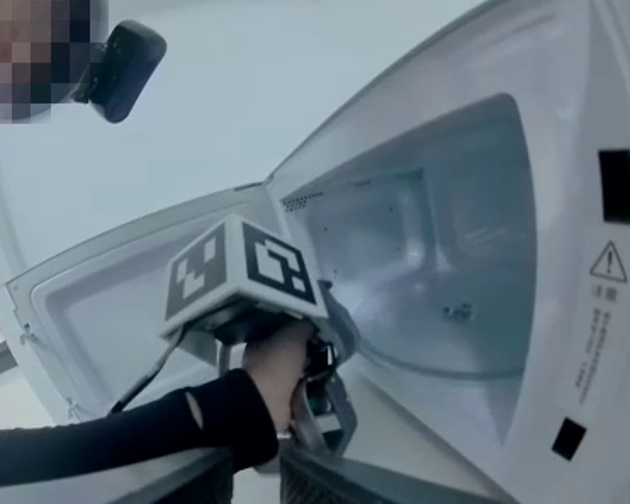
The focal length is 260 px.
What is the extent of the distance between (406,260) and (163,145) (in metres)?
0.526

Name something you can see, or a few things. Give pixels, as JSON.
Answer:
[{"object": "label", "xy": [595, 318]}]

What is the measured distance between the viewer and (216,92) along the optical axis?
0.528 metres

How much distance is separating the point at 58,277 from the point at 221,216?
19.9 centimetres

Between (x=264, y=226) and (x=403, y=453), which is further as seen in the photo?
(x=264, y=226)

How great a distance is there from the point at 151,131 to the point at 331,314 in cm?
56.4

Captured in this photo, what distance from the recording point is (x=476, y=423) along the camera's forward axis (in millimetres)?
136

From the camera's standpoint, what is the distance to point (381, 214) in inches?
16.32

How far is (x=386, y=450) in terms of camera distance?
17.6 cm

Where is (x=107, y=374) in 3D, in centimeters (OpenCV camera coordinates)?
(-24.6, 13.6, 21.8)

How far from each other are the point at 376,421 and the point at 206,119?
24.38 inches

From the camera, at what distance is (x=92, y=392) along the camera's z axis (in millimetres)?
197

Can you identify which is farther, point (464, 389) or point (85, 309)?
point (85, 309)

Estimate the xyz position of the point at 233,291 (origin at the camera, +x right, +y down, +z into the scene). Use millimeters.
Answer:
(-36, 17, 109)

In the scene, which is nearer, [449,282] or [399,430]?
[399,430]

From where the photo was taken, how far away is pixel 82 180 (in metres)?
0.421

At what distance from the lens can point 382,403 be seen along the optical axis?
0.226m

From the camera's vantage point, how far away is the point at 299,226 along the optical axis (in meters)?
0.335
